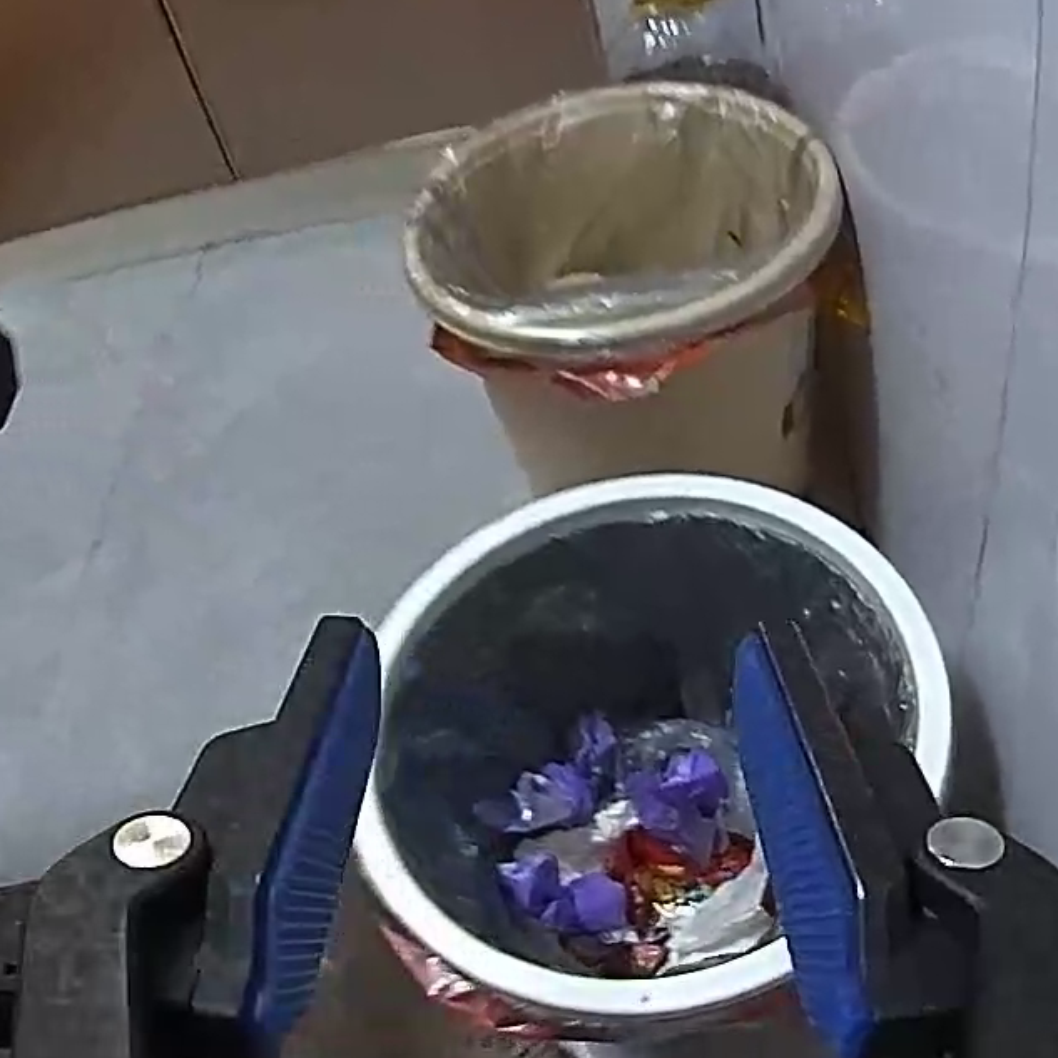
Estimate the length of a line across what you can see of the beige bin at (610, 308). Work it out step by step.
Real size: about 22.5 cm
Edges: (413, 287), (808, 287)
Size in pixels = 808 - 413 = 395 px
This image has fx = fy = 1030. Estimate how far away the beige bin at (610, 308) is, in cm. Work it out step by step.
Distance from the camera = focal length * real size / size in pixels = 1030 * 22.5 / 395 = 58.7 cm
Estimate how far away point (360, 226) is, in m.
1.19
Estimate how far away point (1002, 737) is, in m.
0.39
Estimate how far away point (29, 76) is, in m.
1.05
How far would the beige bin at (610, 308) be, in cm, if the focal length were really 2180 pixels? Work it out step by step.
Distance from the camera = focal length * real size / size in pixels = 2180 * 22.5 / 395 = 124.2 cm
